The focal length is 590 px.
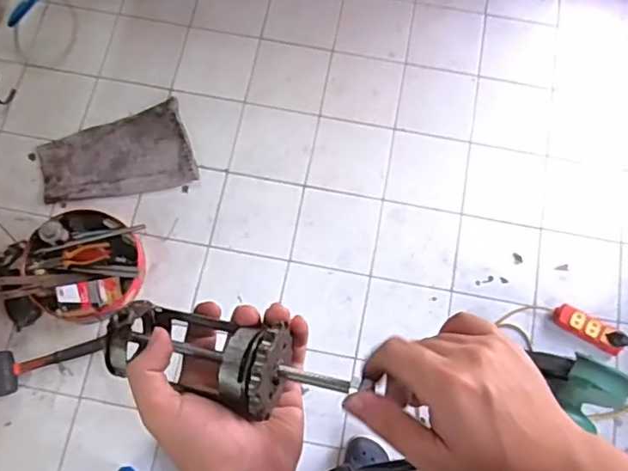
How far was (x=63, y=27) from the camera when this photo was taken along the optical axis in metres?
1.581

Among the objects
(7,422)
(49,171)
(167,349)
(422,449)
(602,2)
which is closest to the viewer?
(422,449)

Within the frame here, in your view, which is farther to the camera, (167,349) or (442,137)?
(442,137)

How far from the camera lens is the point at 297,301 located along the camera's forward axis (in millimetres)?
1390

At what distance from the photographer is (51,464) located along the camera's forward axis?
4.140 ft

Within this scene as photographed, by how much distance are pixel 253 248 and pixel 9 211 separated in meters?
0.594

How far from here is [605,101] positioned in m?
1.536

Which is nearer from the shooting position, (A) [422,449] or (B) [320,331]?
(A) [422,449]

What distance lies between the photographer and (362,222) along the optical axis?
4.661 feet

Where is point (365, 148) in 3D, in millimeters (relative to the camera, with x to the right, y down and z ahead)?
(131, -220, 1485)

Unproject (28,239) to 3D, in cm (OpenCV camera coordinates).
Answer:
(-64.6, 0.9, 133.7)

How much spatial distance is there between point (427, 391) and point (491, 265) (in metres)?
1.155

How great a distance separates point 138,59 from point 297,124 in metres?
0.462

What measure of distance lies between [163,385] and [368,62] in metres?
1.359

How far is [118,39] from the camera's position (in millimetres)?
1574

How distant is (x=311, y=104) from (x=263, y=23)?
0.915ft

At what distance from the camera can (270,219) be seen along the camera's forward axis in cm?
143.3

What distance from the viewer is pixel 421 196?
1443 mm

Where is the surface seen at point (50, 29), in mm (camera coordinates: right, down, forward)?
(-705, -551, 1579)

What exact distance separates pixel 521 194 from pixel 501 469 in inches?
49.81

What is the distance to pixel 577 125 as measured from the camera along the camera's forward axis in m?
1.505

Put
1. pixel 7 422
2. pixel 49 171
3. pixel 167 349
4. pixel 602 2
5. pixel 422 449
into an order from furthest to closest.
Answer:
pixel 602 2
pixel 49 171
pixel 7 422
pixel 167 349
pixel 422 449

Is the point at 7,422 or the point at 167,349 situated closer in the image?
the point at 167,349
